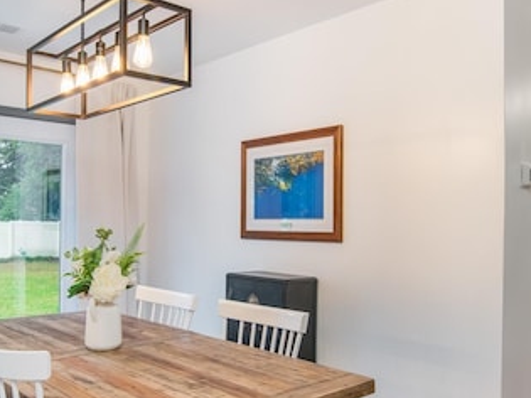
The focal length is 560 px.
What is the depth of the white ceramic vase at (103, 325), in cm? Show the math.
Edge pixels: (93, 299), (93, 351)
Physical span ≈ 20.0 cm
Span in pixels = 351 − 299 = 52 px
Distance from the camera = focal length × physical span ÷ span in pixels = 560 × 20.0 ÷ 52 = 215.4 cm
